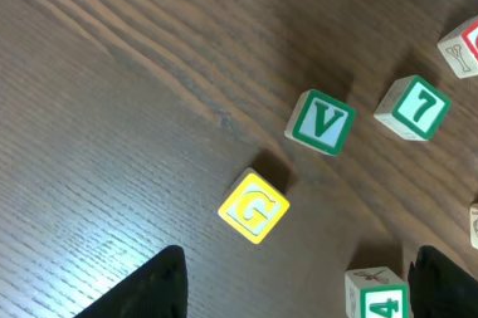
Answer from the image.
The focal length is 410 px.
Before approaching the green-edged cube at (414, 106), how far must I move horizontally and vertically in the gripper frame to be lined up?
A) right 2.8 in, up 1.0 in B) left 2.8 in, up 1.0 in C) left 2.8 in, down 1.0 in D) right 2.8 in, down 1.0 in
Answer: D
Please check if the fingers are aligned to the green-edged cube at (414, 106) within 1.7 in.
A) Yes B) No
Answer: B
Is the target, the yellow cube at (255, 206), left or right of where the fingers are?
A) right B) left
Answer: B
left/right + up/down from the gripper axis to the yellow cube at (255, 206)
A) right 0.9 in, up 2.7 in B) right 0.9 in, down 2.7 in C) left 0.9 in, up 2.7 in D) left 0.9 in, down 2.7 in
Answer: D
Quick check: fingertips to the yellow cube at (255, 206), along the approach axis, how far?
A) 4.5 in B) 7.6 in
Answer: A
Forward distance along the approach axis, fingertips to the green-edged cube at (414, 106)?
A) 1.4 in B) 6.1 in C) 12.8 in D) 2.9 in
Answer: B
